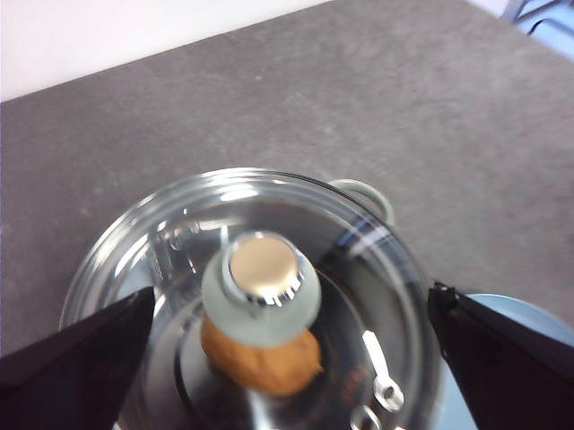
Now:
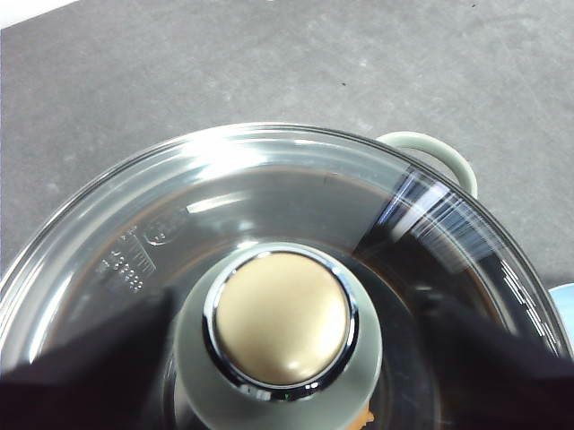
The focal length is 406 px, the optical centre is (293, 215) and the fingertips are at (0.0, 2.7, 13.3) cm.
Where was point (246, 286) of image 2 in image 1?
[245, 252]
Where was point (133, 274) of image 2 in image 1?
[159, 269]
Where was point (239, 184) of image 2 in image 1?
[236, 208]
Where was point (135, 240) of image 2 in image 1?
[164, 244]
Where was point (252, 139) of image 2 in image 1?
[245, 179]
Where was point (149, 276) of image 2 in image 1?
[168, 272]
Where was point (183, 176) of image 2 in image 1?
[199, 202]
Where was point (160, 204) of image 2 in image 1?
[183, 220]
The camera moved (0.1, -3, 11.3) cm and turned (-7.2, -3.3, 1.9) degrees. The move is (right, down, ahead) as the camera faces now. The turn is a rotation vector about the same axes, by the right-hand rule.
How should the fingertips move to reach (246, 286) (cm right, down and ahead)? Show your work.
Same point in image 1: (245, 252)
Lens distortion: small
With the camera's turn undone = (245, 252) rotated by (7.2, 3.3, -1.9) degrees = (269, 202)
Disparity in y = 202 - 286 = -84 px
Pixels from centre = 202 - 215 = -13 px
Depth = (focal length * move down - pixels from centre * move ahead) / disparity = (406 * (-3) - (-13) * 11.3) / (-84) = (-1218 - (-146.9)) / (-84) = -1071.1 / (-84) = 12.8 cm
Right of the camera = (x - centre x) * depth / focal length = (246 - 293) * 12.8 / 406 = -1.5 cm
Down from the camera = (y - centre y) * depth / focal length = (286 - 215) * 12.8 / 406 = 2.2 cm
Offset = (right, down, depth) - fingertips = (-1.5, 2.2, 12.8) - (0.0, 2.7, 13.3) = (-1.5, -0.5, -0.5) cm
Is that point where the fingertips would close? yes
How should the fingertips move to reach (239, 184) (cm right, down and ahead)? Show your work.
Same point in image 1: (236, 208)
Lens distortion: small
With the camera's turn undone = (236, 208) rotated by (7.2, 3.3, -1.9) degrees = (258, 158)
Disparity in y = 158 - 184 = -26 px
Pixels from centre = 158 - 215 = -57 px
Depth = (focal length * move down - pixels from centre * move ahead) / disparity = (406 * (-3) - (-57) * 11.3) / (-26) = (-1218 - (-644.1)) / (-26) = -573.9 / (-26) = 22.1 cm
Right of the camera = (x - centre x) * depth / focal length = (239 - 293) * 22.1 / 406 = -2.9 cm
Down from the camera = (y - centre y) * depth / focal length = (184 - 215) * 22.1 / 406 = -1.7 cm
Offset = (right, down, depth) - fingertips = (-2.9, -1.7, 22.1) - (0.0, 2.7, 13.3) = (-2.9, -4.4, 8.8) cm
Is that point where the fingertips would close? no
